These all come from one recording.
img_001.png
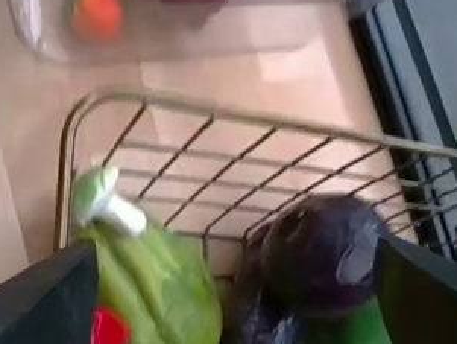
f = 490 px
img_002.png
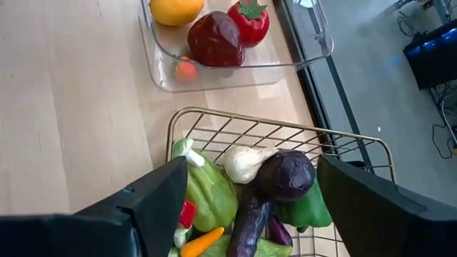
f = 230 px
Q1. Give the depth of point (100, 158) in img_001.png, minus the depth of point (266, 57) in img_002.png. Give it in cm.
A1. -12.5 centimetres

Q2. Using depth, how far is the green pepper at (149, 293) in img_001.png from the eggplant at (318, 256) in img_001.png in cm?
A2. 8.2 centimetres

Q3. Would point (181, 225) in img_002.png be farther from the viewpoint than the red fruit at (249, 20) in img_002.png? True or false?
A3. False

